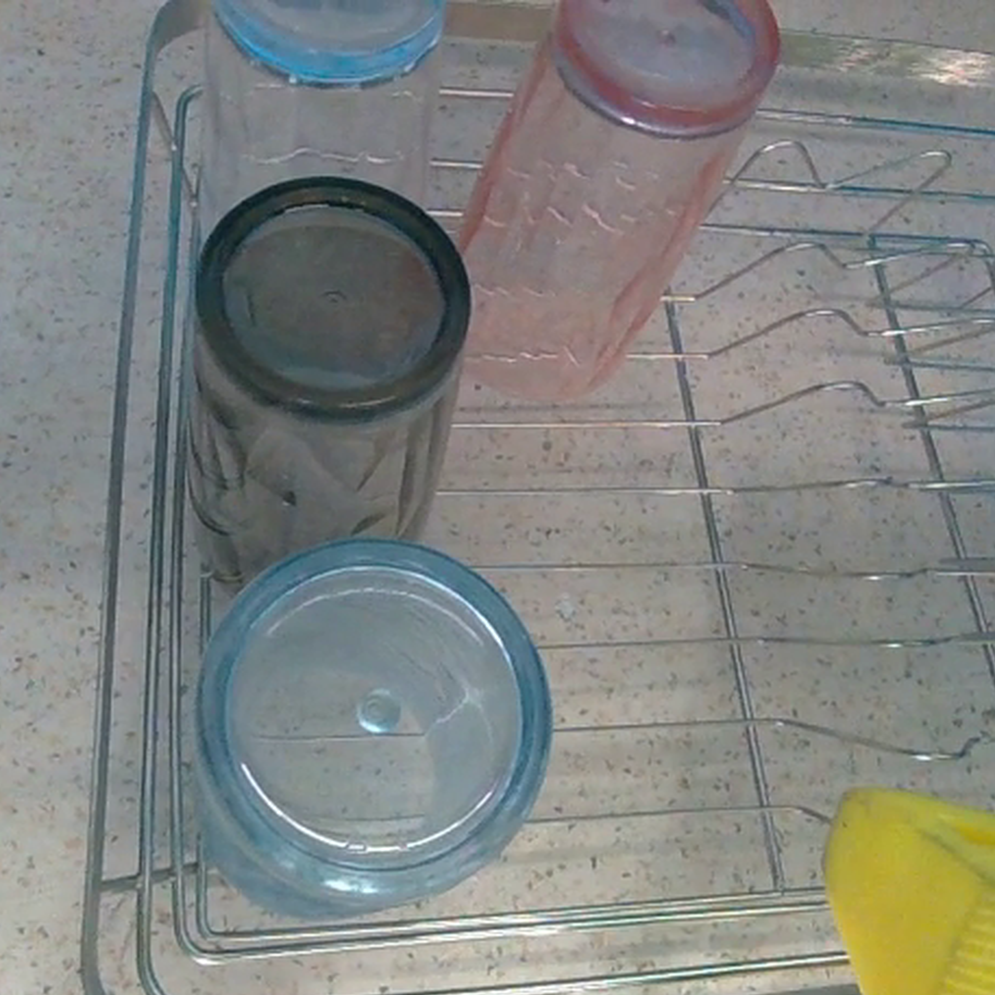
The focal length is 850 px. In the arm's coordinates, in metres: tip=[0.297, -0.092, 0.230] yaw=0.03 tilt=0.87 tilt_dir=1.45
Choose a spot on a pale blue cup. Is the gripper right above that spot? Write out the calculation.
Pale blue cup: pixel (375, 717)
Spot straight below the gripper: (347, 842)
Error right in the picture: about 0.005 m
Error up in the picture: about 0.022 m
Picture right, in the arm's axes = (cos(yaw), sin(yaw)) = (cos(0.03), sin(0.03)) = (1.000, 0.030)
Picture up, in the arm's axes = (-sin(yaw), cos(yaw)) = (-0.030, 1.000)
Move = error right * picture right + error up * picture up = 0.005 * (1.000, 0.030) + 0.022 * (-0.030, 1.000) = (0.004, 0.022) m
Goal = tip + move = (0.297, -0.092) + (0.004, 0.022) = (0.301, -0.070) m
Length of the move = sqrt(0.004^2 + 0.022^2) = 0.022 m
Lined up (within 0.02 m)? 0.022 >= 0.02, so no
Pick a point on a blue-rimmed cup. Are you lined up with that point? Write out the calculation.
Blue-rimmed cup: pixel (325, 44)
Spot straight below the gripper: (347, 842)
Error right in the picture: about -0.010 m
Error up in the picture: about 0.184 m
Picture right, in the arm's axes = (cos(yaw), sin(yaw)) = (cos(0.03), sin(0.03)) = (1.000, 0.030)
Picture up, in the arm's axes = (-sin(yaw), cos(yaw)) = (-0.030, 1.000)
Move = error right * picture right + error up * picture up = -0.010 * (1.000, 0.030) + 0.184 * (-0.030, 1.000) = (-0.016, 0.184) m
Goal = tip + move = (0.297, -0.092) + (-0.016, 0.184) = (0.281, 0.092) m
Length of the move = sqrt((-0.016)^2 + 0.184^2) = 0.185 m
Lined up (within 0.02 m)? 0.185 >= 0.02, so no
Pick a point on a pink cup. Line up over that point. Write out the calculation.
Pink cup: pixel (619, 197)
Spot straight below the gripper: (347, 842)
Error right in the picture: about 0.074 m
Error up in the picture: about 0.171 m
Picture right, in the arm's axes = (cos(yaw), sin(yaw)) = (cos(0.03), sin(0.03)) = (1.000, 0.030)
Picture up, in the arm's axes = (-sin(yaw), cos(yaw)) = (-0.030, 1.000)
Move = error right * picture right + error up * picture up = 0.074 * (1.000, 0.030) + 0.171 * (-0.030, 1.000) = (0.069, 0.173) m
Goal = tip + move = (0.297, -0.092) + (0.069, 0.173) = (0.366, 0.081) m
Length of the move = sqrt(0.069^2 + 0.173^2) = 0.186 m
Lined up before the move (within 0.02 m)? 0.186 >= 0.02, so no
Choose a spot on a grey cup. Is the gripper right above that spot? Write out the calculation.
Grey cup: pixel (332, 360)
Spot straight below the gripper: (347, 842)
Error right in the picture: about -0.005 m
Error up in the picture: about 0.096 m
Picture right, in the arm's axes = (cos(yaw), sin(yaw)) = (cos(0.03), sin(0.03)) = (1.000, 0.030)
Picture up, in the arm's axes = (-sin(yaw), cos(yaw)) = (-0.030, 1.000)
Move = error right * picture right + error up * picture up = -0.005 * (1.000, 0.030) + 0.096 * (-0.030, 1.000) = (-0.008, 0.096) m
Goal = tip + move = (0.297, -0.092) + (-0.008, 0.096) = (0.289, 0.004) m
Length of the move = sqrt((-0.008)^2 + 0.096^2) = 0.096 m
Lined up (within 0.02 m)? 0.096 >= 0.02, so no
